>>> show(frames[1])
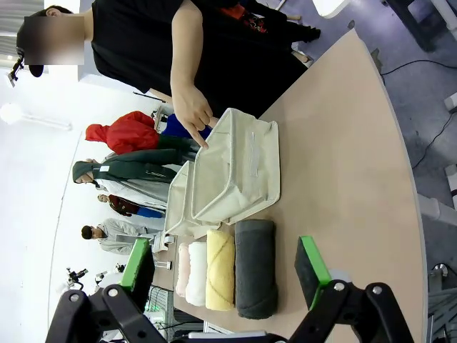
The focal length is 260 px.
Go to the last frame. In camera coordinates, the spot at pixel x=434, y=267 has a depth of seven hundred forty millimetres.
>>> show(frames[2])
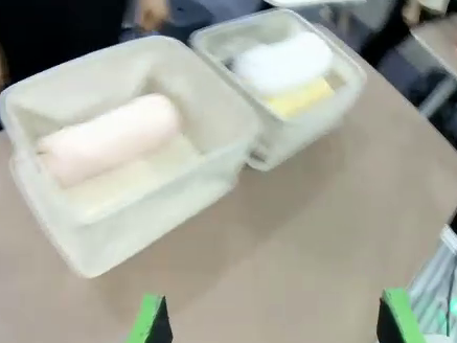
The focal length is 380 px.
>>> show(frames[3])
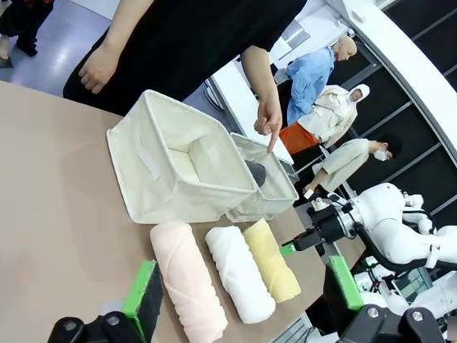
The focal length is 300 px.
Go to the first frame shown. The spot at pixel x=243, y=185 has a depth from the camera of five hundred thirty-four millimetres.
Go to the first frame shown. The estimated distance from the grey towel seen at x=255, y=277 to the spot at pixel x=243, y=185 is one hundred eighty-seven millimetres.
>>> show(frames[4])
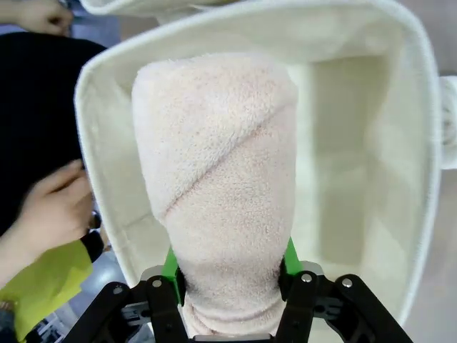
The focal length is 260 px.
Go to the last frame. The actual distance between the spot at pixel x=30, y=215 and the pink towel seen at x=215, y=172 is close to three hundred sixteen millimetres.
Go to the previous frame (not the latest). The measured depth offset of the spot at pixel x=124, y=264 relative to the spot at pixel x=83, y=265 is fifty-nine millimetres.
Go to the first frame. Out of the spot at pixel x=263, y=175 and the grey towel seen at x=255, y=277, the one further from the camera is the spot at pixel x=263, y=175.
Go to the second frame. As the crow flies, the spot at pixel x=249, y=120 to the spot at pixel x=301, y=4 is seven hundred fifty-seven millimetres.
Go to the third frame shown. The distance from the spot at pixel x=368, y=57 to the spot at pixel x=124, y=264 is four thousand four hundred eleven millimetres.
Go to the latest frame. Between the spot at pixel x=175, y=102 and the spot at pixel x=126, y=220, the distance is one hundred forty-one millimetres.
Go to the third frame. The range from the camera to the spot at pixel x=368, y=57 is three thousand eight hundred two millimetres.
